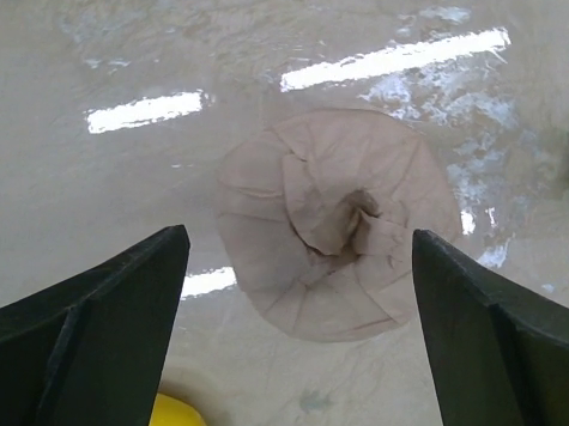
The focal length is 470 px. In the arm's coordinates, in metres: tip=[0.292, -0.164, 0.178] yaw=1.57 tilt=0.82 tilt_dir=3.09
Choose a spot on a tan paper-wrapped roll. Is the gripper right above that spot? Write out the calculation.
Tan paper-wrapped roll: pixel (325, 195)
Going straight down, the gripper lands at: (296, 217)
Gap right in the picture ~ 0.012 m
Gap up in the picture ~ 0.010 m
Picture right, in the arm's axes = (cos(yaw), sin(yaw)) = (cos(1.57), sin(1.57)) = (0.001, 1.000)
Picture up, in the arm's axes = (-sin(yaw), cos(yaw)) = (-1.000, 0.001)
Move = gap right * picture right + gap up * picture up = 0.012 * (0.001, 1.000) + 0.010 * (-1.000, 0.001) = (-0.010, 0.012) m
New position = tip + move = (0.292, -0.164) + (-0.010, 0.012) = (0.282, -0.152) m
Length of the move = sqrt((-0.010)**2 + 0.012**2) = 0.016 m
Lined up (within 0.02 m)? 0.016 < 0.02, so yes
